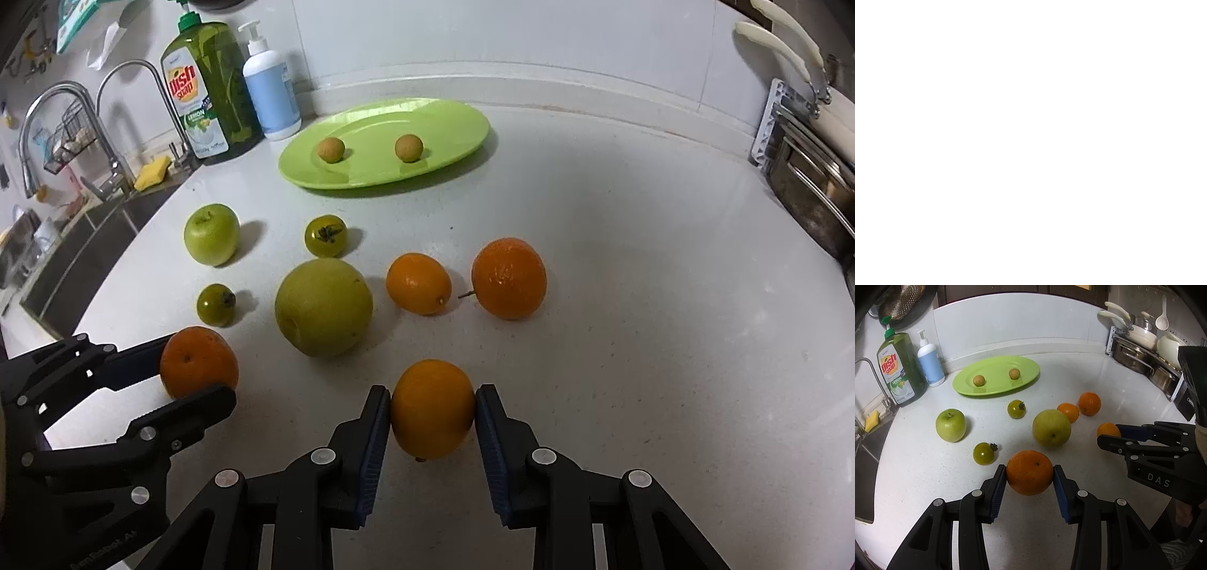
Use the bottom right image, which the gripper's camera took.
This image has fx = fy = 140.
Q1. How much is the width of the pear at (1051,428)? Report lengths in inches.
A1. roughly 1.9 inches

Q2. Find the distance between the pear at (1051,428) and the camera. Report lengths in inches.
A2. That's 6.0 inches.

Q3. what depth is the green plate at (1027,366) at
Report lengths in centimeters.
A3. I'd estimate 32.5 centimeters.

